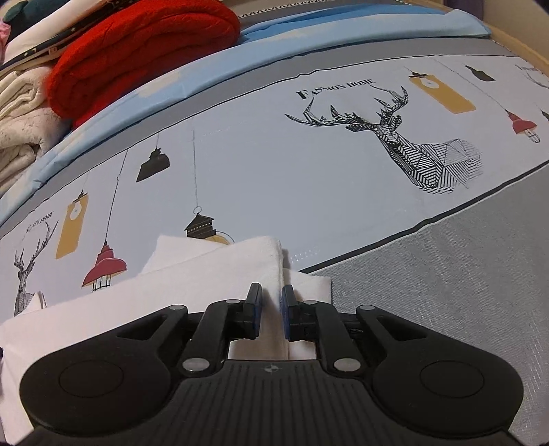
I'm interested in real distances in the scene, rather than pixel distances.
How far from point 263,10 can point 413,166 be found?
1.07m

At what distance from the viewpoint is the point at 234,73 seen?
43.0 centimetres

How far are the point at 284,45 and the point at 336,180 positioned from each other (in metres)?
0.40

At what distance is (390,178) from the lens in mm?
222

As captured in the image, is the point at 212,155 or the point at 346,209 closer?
the point at 346,209

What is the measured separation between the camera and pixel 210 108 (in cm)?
37.8

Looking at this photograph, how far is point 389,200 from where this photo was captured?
0.21m

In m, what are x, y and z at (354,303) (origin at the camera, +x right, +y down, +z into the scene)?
(0.059, 0.053, 0.172)

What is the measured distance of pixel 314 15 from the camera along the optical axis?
60.8 cm

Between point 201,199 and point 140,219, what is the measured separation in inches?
3.27

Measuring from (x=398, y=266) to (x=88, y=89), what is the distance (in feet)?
2.57

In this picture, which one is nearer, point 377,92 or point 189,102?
point 377,92

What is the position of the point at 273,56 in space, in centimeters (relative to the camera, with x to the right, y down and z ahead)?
(0.2, -34.2, 42.5)

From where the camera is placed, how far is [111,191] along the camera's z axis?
0.33 meters

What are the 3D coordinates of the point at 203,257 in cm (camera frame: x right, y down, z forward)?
(-4.9, 1.9, 17.7)

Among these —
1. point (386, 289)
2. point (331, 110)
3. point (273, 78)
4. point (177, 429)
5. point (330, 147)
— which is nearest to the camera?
point (177, 429)

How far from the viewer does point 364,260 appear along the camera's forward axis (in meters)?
0.19

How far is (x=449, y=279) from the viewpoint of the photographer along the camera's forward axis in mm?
160

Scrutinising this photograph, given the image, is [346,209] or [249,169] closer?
[346,209]

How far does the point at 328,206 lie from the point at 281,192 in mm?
48

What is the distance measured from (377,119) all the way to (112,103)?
2.046 ft

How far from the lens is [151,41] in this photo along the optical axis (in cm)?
44.9

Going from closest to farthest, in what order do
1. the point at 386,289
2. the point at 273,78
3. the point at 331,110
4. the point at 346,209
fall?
the point at 386,289
the point at 346,209
the point at 331,110
the point at 273,78
